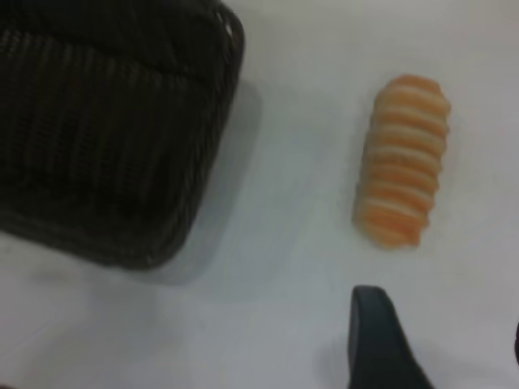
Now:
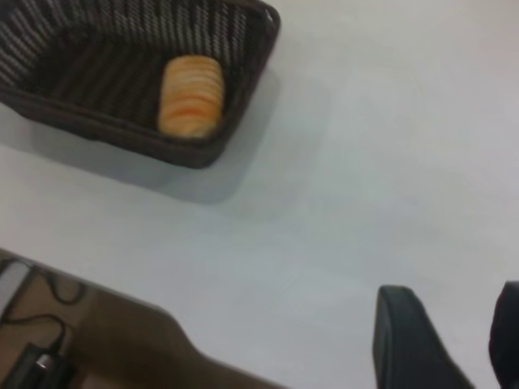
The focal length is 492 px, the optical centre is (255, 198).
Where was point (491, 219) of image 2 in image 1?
out of view
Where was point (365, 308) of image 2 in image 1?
out of view
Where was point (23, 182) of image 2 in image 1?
out of view
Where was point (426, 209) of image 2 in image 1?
[470, 277]
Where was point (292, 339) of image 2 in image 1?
out of view
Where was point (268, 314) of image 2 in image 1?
out of view
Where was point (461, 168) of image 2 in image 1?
[513, 215]
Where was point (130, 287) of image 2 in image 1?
out of view
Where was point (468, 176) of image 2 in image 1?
out of view
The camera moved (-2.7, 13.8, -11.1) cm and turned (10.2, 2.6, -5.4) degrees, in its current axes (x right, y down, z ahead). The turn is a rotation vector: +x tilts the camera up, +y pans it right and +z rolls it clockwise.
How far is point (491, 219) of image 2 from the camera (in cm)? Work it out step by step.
Same point in image 1: out of view, so can't triangulate
Depth by eye ≈ 49.5 cm
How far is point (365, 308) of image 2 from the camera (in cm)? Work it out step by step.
Same point in image 1: out of view, so can't triangulate
Depth by eye ≈ 45.3 cm
